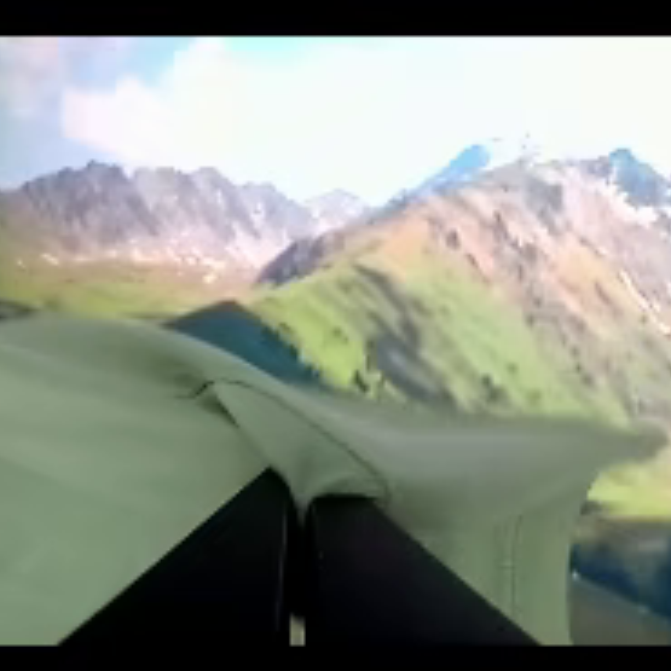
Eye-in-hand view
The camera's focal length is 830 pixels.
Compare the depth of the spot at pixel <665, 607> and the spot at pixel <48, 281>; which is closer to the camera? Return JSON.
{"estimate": "spot at pixel <665, 607>"}

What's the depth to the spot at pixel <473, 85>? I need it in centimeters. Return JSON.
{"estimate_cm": 38.4}

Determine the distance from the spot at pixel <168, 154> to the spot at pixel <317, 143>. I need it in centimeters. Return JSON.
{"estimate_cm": 7.6}

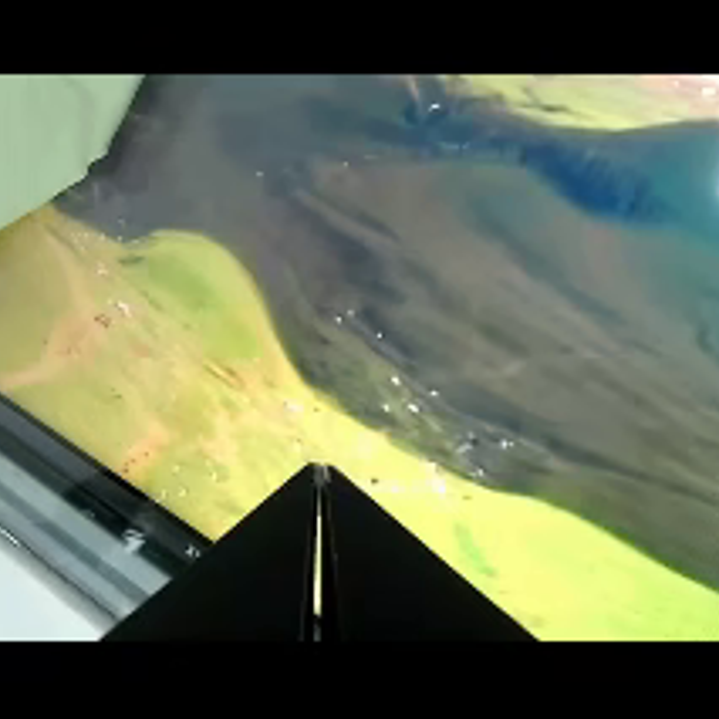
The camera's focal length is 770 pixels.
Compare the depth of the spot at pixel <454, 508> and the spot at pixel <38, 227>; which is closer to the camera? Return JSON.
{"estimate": "spot at pixel <454, 508>"}

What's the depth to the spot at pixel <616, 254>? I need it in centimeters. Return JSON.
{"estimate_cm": 39.9}

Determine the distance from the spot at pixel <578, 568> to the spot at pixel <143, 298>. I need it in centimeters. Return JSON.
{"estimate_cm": 30.5}

